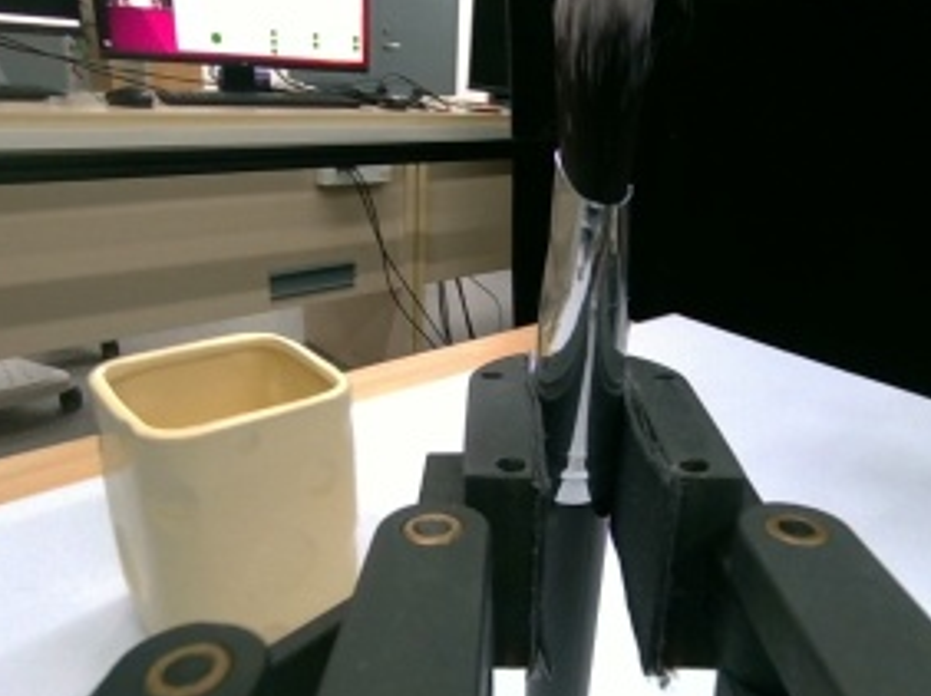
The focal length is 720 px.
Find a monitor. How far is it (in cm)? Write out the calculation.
Pixel: (232, 18)
Opposite edges: (97, 34), (368, 34)
Size in the image = 368 − 97 = 271 px
Actual size ≈ 61.1 cm
Depth = focal length × actual size / size in the image = 720 × 61.1 / 271 = 162.3 cm
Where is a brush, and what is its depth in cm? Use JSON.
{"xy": [579, 328], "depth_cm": 8.9}
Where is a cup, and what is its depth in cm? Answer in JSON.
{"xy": [226, 476], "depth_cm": 24.1}
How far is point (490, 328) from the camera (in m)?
2.159
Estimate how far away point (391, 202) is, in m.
1.682
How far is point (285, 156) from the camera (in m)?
1.165
